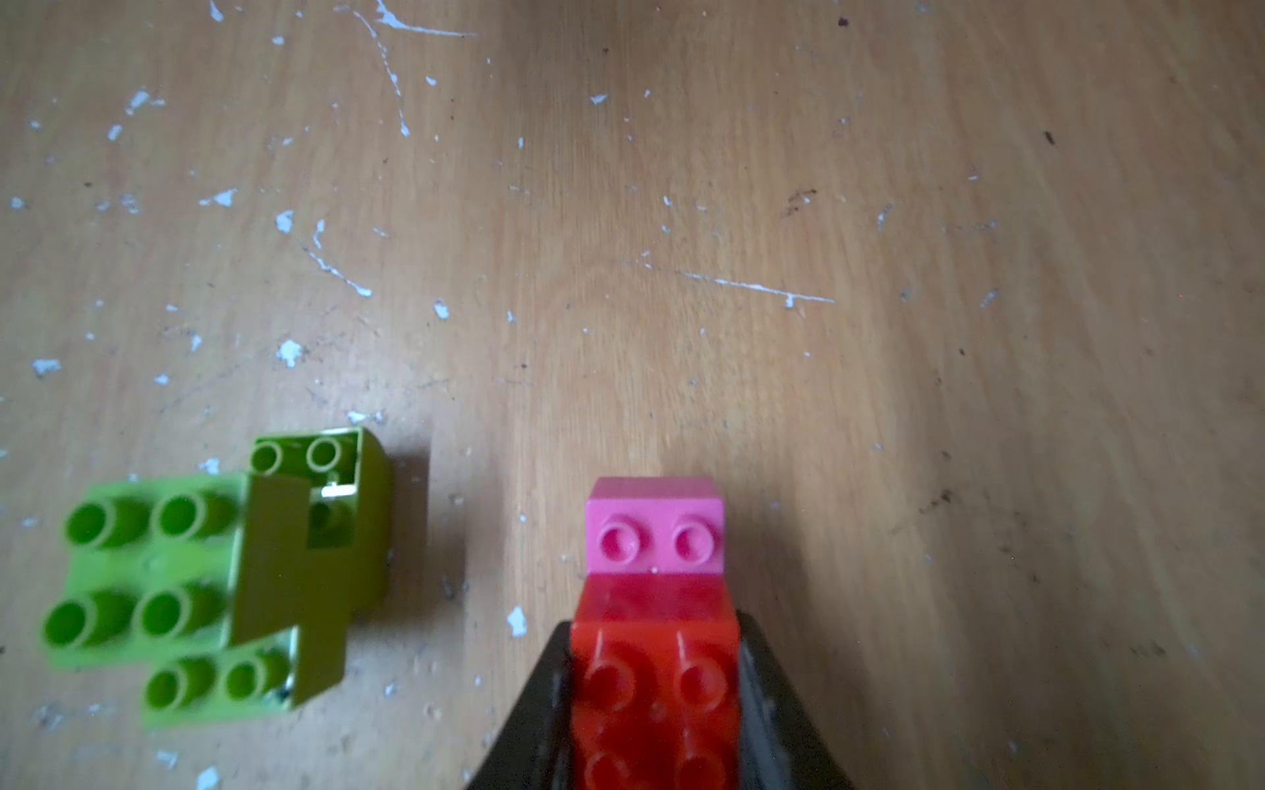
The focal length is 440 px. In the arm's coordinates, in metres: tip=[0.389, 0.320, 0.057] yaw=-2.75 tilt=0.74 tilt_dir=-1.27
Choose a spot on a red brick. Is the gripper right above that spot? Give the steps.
Red brick: pixel (653, 689)
Going straight down, the gripper lands at: (640, 643)
Error right in the image ≈ 0.001 m
Error up in the image ≈ -0.004 m
Image right, in the arm's axes = (cos(yaw), sin(yaw)) = (cos(-2.75), sin(-2.75)) = (-0.924, -0.382)
Image up, in the arm's axes = (-sin(yaw), cos(yaw)) = (0.382, -0.924)
Move = error right * image right + error up * image up = 0.001 * (-0.924, -0.382) + (-0.004) * (0.382, -0.924) = (-0.002, 0.003) m
Target = tip + move = (0.389, 0.320) + (-0.002, 0.003) = (0.387, 0.323) m
Length of the move = sqrt((-0.002)^2 + 0.003^2) = 0.004 m
Lined up (within 0.02 m)? 0.004 < 0.02, so yes
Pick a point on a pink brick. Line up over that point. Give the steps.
Pink brick: pixel (657, 528)
Going straight down, the gripper lands at: (640, 643)
Error right in the image ≈ 0.002 m
Error up in the image ≈ 0.022 m
Image right, in the arm's axes = (cos(yaw), sin(yaw)) = (cos(-2.75), sin(-2.75)) = (-0.924, -0.382)
Image up, in the arm's axes = (-sin(yaw), cos(yaw)) = (0.382, -0.924)
Move = error right * image right + error up * image up = 0.002 * (-0.924, -0.382) + 0.022 * (0.382, -0.924) = (0.007, -0.021) m
Target = tip + move = (0.389, 0.320) + (0.007, -0.021) = (0.396, 0.299) m
Length of the move = sqrt(0.007^2 + (-0.021)^2) = 0.022 m
Lined up before the move (within 0.02 m)? 0.022 >= 0.02, so no
